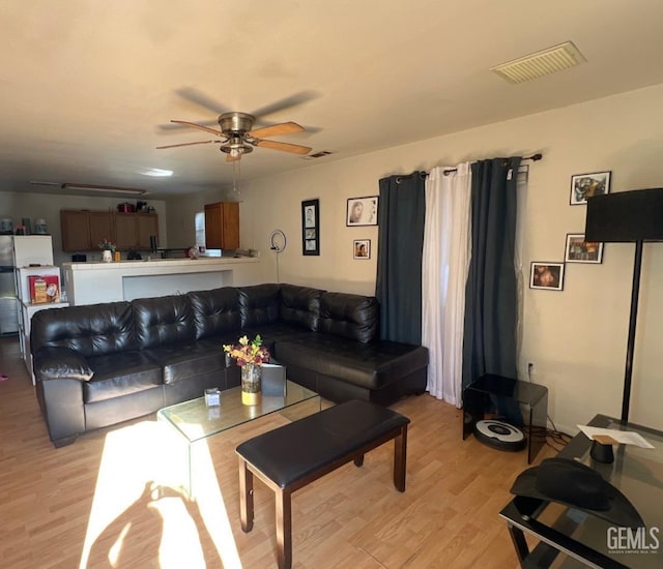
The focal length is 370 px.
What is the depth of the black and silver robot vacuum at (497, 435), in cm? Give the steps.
Opposite edges: (474, 426), (525, 445)
Actual size ≈ 40.4 cm
Apparent size = sqrt((525 - 474)^2 + (445 - 426)^2) = 54 px
Depth = focal length * actual size / apparent size = 370 * 40.4 / 54 = 276.8 cm
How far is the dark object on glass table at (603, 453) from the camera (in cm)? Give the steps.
Opposite edges: (589, 452), (614, 452)
Actual size ≈ 12.1 cm
Apparent size = 614 - 589 = 25 px
Depth = focal length * actual size / apparent size = 370 * 12.1 / 25 = 179.1 cm
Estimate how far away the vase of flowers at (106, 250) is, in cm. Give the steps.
Opposite edges: (105, 237), (111, 262)
Actual size ≈ 30.8 cm
Apparent size = sqrt((111 - 105)^2 + (262 - 237)^2) = 26 px
Depth = focal length * actual size / apparent size = 370 * 30.8 / 26 = 438.3 cm
